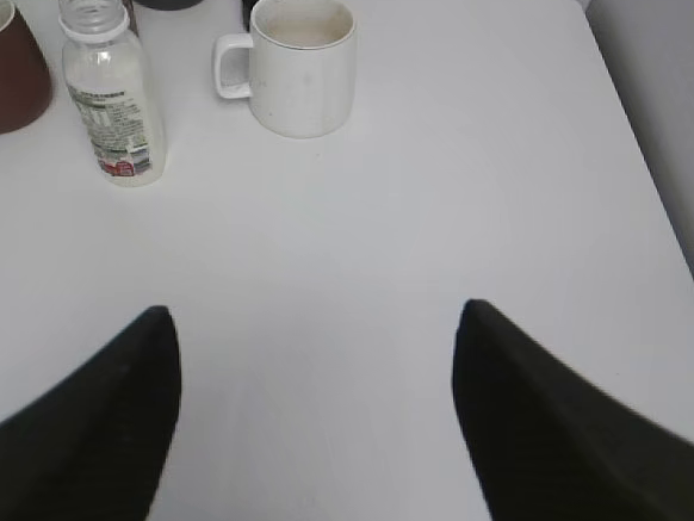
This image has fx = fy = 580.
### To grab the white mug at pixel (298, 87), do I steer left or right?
left

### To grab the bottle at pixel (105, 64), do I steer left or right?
left

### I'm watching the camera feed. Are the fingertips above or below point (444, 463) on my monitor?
above

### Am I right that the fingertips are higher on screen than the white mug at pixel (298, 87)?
no

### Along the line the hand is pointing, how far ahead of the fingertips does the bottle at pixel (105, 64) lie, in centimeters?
27.3 cm

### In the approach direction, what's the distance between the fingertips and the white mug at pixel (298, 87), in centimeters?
34.8 cm

